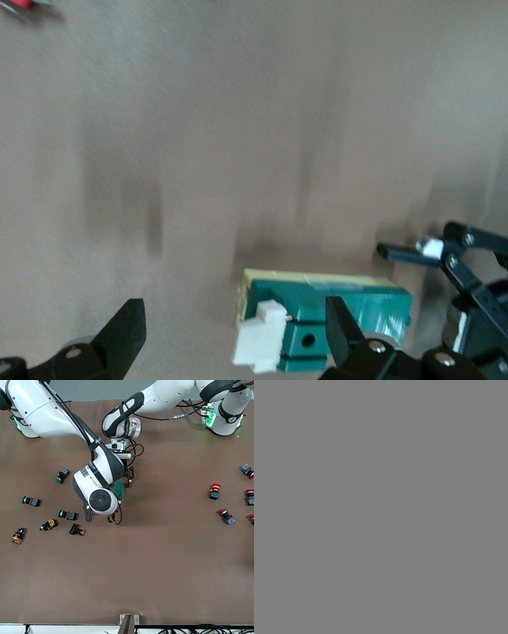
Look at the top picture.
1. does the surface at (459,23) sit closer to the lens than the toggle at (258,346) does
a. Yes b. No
b
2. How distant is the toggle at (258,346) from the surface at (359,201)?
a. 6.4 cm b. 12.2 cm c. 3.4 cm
b
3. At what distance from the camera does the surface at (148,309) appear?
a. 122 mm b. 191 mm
b
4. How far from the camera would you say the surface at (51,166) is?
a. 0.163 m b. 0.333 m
a
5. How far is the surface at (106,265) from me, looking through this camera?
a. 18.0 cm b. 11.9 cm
a
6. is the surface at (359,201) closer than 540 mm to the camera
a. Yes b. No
a
